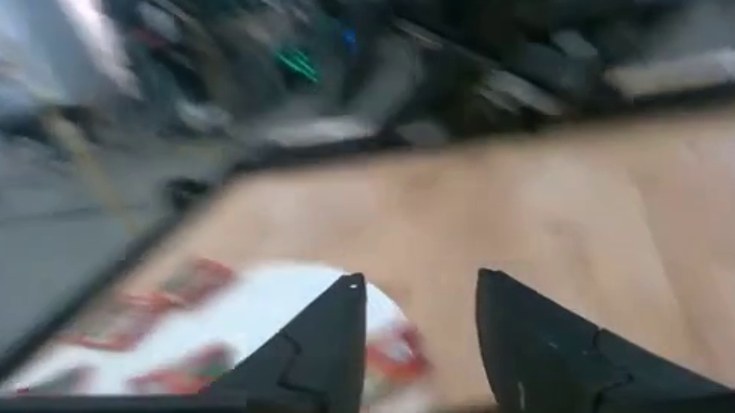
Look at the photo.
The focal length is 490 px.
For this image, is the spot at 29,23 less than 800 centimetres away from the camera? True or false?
True
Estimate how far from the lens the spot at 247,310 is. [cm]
That's 43.1 centimetres.
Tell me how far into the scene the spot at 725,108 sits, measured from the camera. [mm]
Around 530 millimetres.
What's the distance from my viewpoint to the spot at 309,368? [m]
I'd estimate 0.064 metres.
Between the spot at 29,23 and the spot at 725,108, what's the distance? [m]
4.730 metres
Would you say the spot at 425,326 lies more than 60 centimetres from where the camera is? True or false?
False
